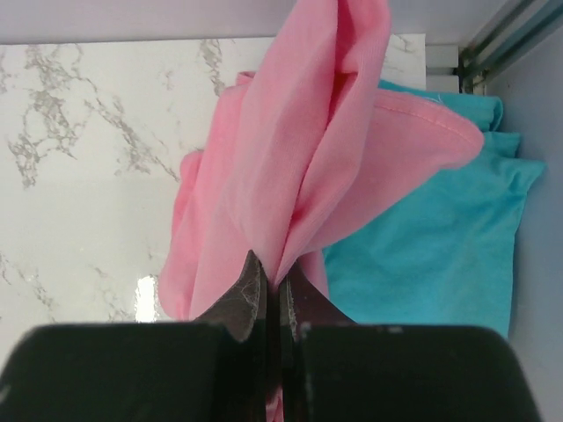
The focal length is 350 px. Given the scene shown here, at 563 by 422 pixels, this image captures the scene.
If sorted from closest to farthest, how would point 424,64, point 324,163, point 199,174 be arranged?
point 324,163, point 199,174, point 424,64

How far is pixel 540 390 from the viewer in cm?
23.7

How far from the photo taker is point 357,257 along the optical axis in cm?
27.3

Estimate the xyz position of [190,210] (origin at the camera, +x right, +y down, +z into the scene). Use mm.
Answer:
(-72, -1, 277)

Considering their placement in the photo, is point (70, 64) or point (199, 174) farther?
point (70, 64)

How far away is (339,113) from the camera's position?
0.337 ft

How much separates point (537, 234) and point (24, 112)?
451mm

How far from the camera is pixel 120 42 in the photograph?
321 mm

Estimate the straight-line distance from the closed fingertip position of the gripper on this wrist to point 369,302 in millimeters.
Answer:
151

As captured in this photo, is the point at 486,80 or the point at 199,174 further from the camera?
the point at 486,80

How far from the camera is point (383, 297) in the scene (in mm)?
271

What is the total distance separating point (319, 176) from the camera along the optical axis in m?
0.106

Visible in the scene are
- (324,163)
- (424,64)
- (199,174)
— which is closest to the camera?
(324,163)

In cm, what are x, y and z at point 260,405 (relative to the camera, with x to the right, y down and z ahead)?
(-0.4, 3.8, 6.8)

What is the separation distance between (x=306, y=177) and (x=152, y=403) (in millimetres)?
83

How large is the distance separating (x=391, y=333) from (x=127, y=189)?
0.319m

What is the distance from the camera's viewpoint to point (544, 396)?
0.234 m

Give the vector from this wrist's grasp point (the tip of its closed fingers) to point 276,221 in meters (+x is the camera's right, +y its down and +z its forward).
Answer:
(0.001, -0.018, -0.041)

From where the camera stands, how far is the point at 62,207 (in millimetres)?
315

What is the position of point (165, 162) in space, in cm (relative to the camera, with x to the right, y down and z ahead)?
(-10.4, -4.5, 31.2)

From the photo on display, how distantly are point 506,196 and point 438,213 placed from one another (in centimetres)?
5.9

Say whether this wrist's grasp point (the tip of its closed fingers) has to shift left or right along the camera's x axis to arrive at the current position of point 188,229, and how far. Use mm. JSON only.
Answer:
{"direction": "left", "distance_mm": 71}

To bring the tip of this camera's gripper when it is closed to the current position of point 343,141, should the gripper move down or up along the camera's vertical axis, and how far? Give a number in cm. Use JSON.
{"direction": "up", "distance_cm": 4.2}

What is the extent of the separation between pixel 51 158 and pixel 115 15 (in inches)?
5.58

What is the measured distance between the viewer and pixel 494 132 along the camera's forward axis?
289 millimetres

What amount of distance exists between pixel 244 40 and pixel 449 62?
19.4cm
